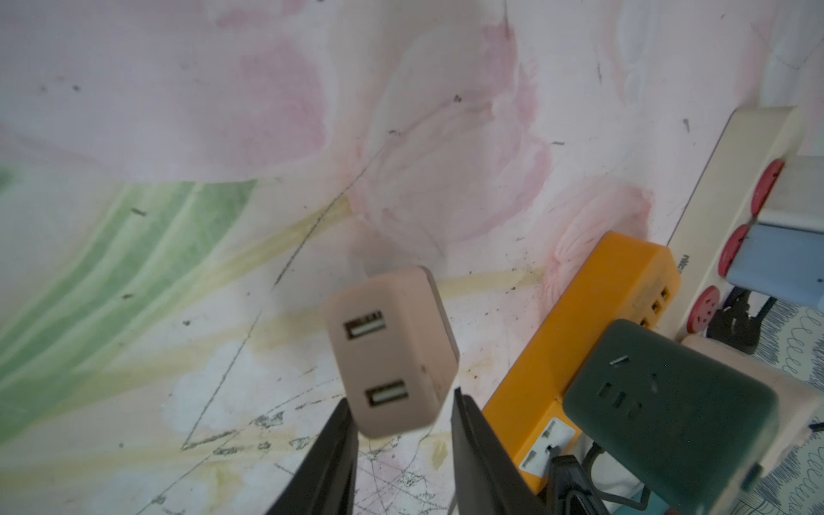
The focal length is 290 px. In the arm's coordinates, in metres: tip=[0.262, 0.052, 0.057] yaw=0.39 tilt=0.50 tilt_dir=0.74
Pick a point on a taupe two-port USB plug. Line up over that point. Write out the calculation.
Taupe two-port USB plug: pixel (387, 322)
Spot straight below the gripper: (364, 343)
Offset right in the picture ≈ -0.008 m (measured in the arm's xy plane; from this camera angle, the point appears right of the landing spot)
Offset up in the picture ≈ 0.038 m
Picture right, in the arm's axes = (cos(yaw), sin(yaw)) = (cos(0.39), sin(0.39)) = (0.925, 0.380)
Picture up, in the arm's axes = (-sin(yaw), cos(yaw)) = (-0.380, 0.925)
Move = offset right × picture right + offset up × picture up = -0.008 × (0.925, 0.380) + 0.038 × (-0.380, 0.925) = (-0.022, 0.032) m
New position = tip + move = (0.262, 0.052) + (-0.022, 0.032) = (0.240, 0.084) m
Distance to move = √((-0.022)² + 0.032²) = 0.039 m
Lined up before moving (within 0.02 m)? 0.039 ≥ 0.02, so no
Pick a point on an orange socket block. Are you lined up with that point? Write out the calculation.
Orange socket block: pixel (625, 283)
Spot straight below the gripper: (364, 343)
Offset right in the picture ≈ 0.147 m
Offset up in the picture ≈ 0.010 m
Picture right, in the arm's axes = (cos(yaw), sin(yaw)) = (cos(0.39), sin(0.39)) = (0.925, 0.380)
Picture up, in the arm's axes = (-sin(yaw), cos(yaw)) = (-0.380, 0.925)
Move = offset right × picture right + offset up × picture up = 0.147 × (0.925, 0.380) + 0.010 × (-0.380, 0.925) = (0.132, 0.065) m
New position = tip + move = (0.262, 0.052) + (0.132, 0.065) = (0.394, 0.117) m
Distance to move = √(0.132² + 0.065²) = 0.147 m
Lined up (within 0.02 m)? 0.147 ≥ 0.02, so no
